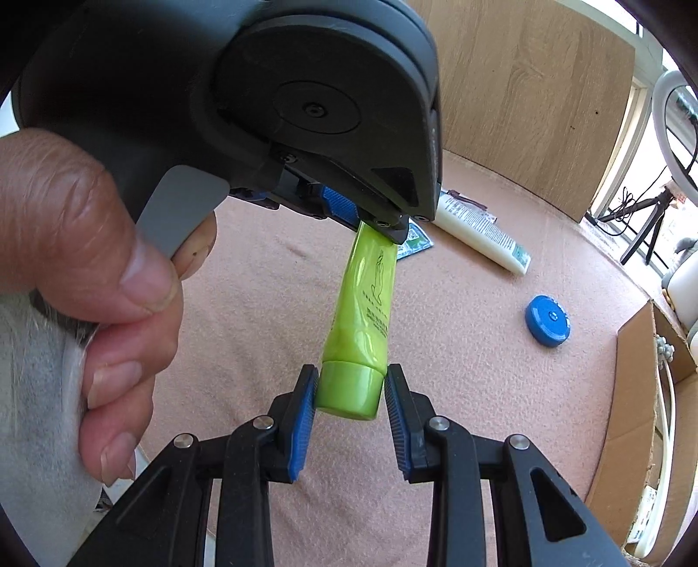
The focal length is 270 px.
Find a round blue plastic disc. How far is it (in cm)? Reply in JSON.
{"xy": [546, 319], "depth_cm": 19.1}
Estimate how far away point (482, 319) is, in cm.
20.7
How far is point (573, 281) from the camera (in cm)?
24.6
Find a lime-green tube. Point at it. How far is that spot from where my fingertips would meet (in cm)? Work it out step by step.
Where the fingertips would meet: at (352, 377), depth: about 12.9 cm
Lime-green tube: at (354, 355), depth: about 10.5 cm
Ahead = object depth - fingertip depth = 10.5 - 12.9 = -2.4 cm
Right of the fingertips: about 0.1 cm
Down from the fingertips: about -1.6 cm
Total distance = sqrt(ahead^2 + right^2 + down^2) = sqrt((-2.4)^2 + 0.1^2 + (-1.6)^2) = 2.9 cm
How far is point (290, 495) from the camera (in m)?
0.125
